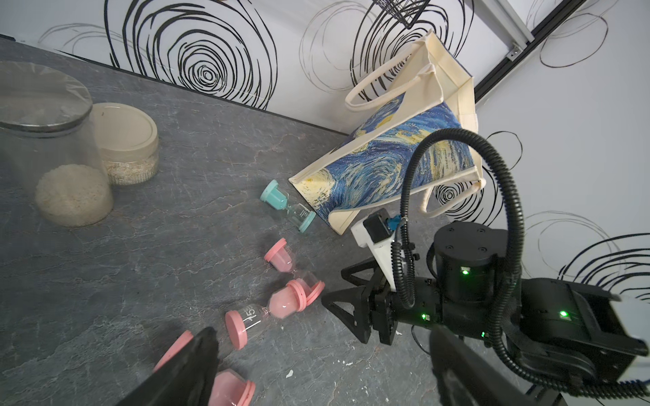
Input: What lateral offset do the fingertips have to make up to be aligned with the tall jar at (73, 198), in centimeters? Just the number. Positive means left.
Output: 26.9
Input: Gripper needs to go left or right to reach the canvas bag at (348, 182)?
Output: right
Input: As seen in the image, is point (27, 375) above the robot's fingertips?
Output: no
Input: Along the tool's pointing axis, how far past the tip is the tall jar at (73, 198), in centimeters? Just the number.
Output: 15.9
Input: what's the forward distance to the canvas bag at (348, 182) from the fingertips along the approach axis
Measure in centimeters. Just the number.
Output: 38.1
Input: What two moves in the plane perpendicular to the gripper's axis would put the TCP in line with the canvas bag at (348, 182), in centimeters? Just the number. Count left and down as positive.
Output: (-5.4, 8.7)
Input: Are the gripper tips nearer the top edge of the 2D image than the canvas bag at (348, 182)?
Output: no
